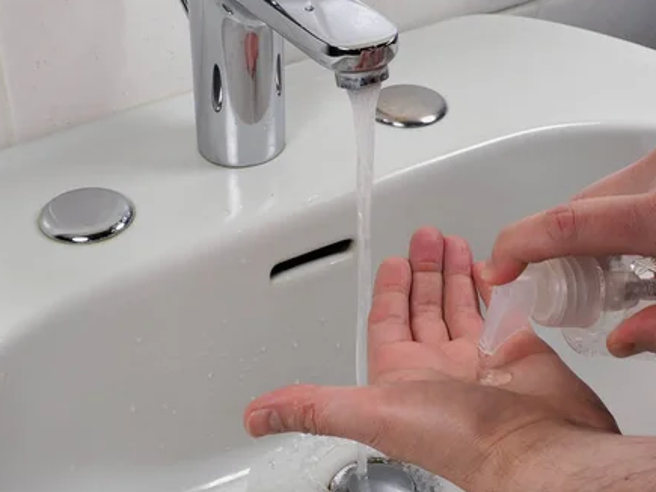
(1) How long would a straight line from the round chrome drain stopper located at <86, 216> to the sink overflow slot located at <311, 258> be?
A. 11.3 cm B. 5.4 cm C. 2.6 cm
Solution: A. 11.3 cm
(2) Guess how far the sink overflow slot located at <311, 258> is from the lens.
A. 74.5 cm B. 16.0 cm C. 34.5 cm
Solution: A. 74.5 cm
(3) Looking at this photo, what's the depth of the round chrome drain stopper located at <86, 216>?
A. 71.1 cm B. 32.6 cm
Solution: A. 71.1 cm
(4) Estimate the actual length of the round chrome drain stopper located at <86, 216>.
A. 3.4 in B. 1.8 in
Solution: B. 1.8 in
